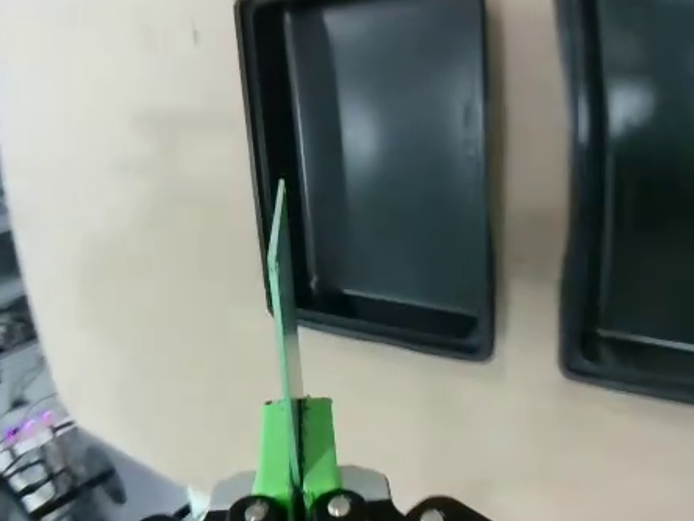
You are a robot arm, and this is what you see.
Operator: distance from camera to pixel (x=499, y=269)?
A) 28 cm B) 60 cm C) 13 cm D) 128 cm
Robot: A
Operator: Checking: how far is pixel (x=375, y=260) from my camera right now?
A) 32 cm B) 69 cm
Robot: A
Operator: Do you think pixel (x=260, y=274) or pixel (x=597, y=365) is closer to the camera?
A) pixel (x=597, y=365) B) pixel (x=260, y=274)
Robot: A
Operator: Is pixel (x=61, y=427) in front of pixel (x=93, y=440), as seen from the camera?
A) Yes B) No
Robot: A
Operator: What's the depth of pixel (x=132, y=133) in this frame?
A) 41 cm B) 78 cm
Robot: A
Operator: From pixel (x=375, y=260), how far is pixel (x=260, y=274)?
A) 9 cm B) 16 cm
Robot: A
